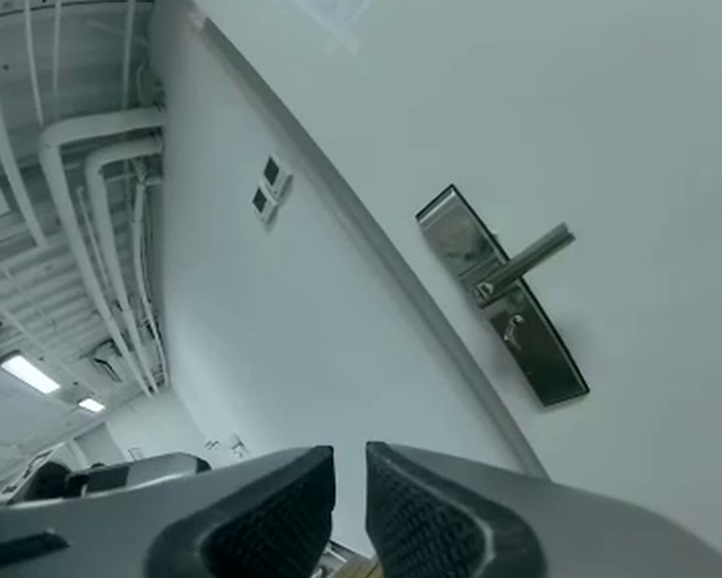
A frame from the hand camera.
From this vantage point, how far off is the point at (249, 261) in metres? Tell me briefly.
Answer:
It's about 1.228 meters away.
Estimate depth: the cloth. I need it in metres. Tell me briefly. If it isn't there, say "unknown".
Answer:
unknown
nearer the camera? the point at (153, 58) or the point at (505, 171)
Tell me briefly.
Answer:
The point at (505, 171).
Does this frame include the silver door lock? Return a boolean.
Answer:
True
